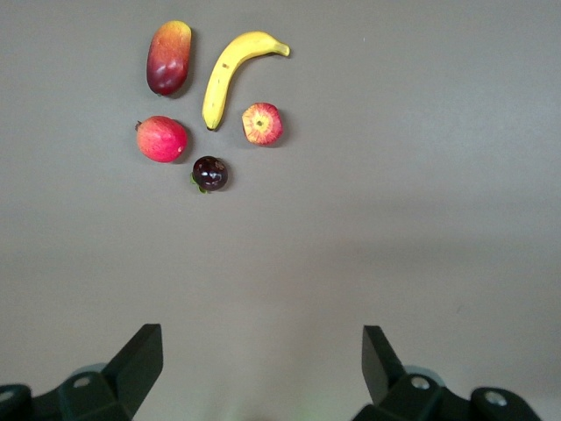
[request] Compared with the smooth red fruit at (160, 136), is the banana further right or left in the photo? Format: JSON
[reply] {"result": "right"}
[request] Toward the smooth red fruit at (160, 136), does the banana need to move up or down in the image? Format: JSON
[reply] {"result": "down"}
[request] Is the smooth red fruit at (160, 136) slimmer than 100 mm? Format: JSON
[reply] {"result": true}
